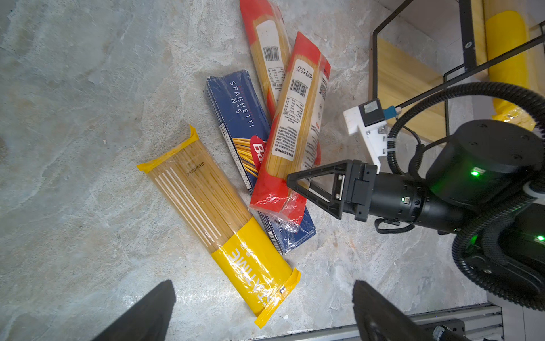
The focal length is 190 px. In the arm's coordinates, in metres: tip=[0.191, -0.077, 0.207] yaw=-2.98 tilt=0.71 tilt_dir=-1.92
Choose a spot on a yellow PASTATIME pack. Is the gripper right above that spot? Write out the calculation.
Yellow PASTATIME pack: at (211, 212)
Going straight down, the gripper lands at: (213, 235)
Error right in the picture ≈ -0.003 m
Error up in the picture ≈ 0.029 m
Picture right, in the arm's axes = (cos(yaw), sin(yaw)) = (cos(-2.98), sin(-2.98)) = (-0.987, -0.161)
Picture up, in the arm's axes = (-sin(yaw), cos(yaw)) = (0.161, -0.987)
Move = error right × picture right + error up × picture up = -0.003 × (-0.987, -0.161) + 0.029 × (0.161, -0.987) = (0.008, -0.028) m
Goal = tip + move = (0.191, -0.077) + (0.008, -0.028) = (0.199, -0.105) m
Distance to move = √(0.008² + (-0.028)²) = 0.029 m
Lined up (within 0.02 m)? 0.029 ≥ 0.02, so no
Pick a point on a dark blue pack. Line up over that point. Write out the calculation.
Dark blue pack: at (236, 112)
Going straight down, the gripper lands at: (213, 235)
Error right in the picture ≈ 0.025 m
Error up in the picture ≈ 0.165 m
Picture right, in the arm's axes = (cos(yaw), sin(yaw)) = (cos(-2.98), sin(-2.98)) = (-0.987, -0.161)
Picture up, in the arm's axes = (-sin(yaw), cos(yaw)) = (0.161, -0.987)
Move = error right × picture right + error up × picture up = 0.025 × (-0.987, -0.161) + 0.165 × (0.161, -0.987) = (0.002, -0.167) m
Goal = tip + move = (0.191, -0.077) + (0.002, -0.167) = (0.193, -0.244) m
Distance to move = √(0.002² + (-0.167)²) = 0.167 m
Lined up before the move (within 0.02 m)? 0.167 ≥ 0.02, so no
